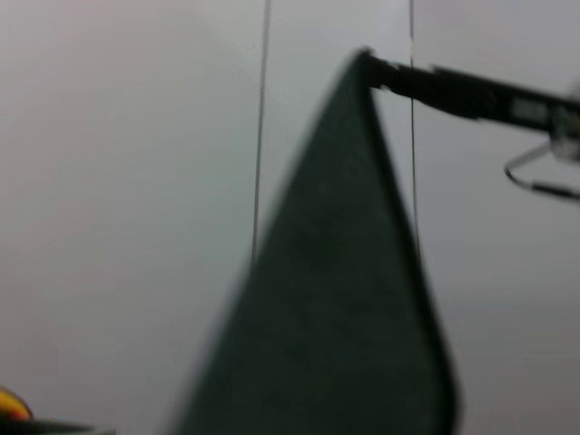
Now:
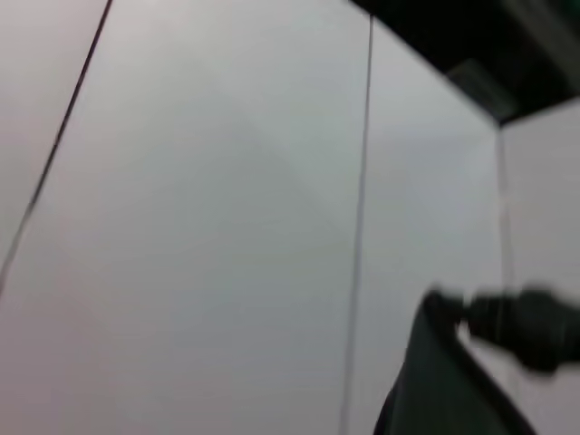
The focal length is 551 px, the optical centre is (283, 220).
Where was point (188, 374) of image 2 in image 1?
[75, 216]
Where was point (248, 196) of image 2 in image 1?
[134, 26]
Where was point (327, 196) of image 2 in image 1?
[225, 33]
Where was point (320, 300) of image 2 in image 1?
[218, 145]
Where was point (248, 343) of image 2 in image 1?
[142, 186]
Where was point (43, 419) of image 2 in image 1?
out of view
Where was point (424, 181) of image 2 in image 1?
[328, 25]
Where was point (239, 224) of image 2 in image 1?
[125, 58]
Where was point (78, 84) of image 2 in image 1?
out of view
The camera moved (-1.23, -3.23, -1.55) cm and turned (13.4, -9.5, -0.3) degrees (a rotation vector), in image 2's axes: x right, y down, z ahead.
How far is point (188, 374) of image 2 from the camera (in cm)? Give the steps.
Same point in image 1: (75, 216)
Lens distortion: small
Without the rotation = (75, 216) rotated by (-13.4, 9.5, 0.3) degrees = (170, 344)
Parallax in y = 344 − 374 = -30 px
Pixels from centre = 344 − 220 = 124 px
Depth = (focal length × move down − pixels from centre × move ahead) / parallax = (551 × (-3.23) − 124 × (-1.55)) / (-30) = (-1779.73 − (-192.2)) / (-30) = -1587.53 / (-30) = 52.9 cm
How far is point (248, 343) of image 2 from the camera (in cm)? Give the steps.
Same point in image 1: (142, 186)
Lens distortion: small
Without the rotation = (142, 186) rotated by (-13.4, 9.5, 0.3) degrees = (235, 315)
Parallax in y = 315 − 343 = -28 px
Pixels from centre = 315 − 220 = 95 px
Depth = (focal length × move down − pixels from centre × move ahead) / parallax = (551 × (-3.23) − 95 × (-1.55)) / (-28) = (-1779.73 − (-147.25)) / (-28) = -1632.48 / (-28) = 58.3 cm
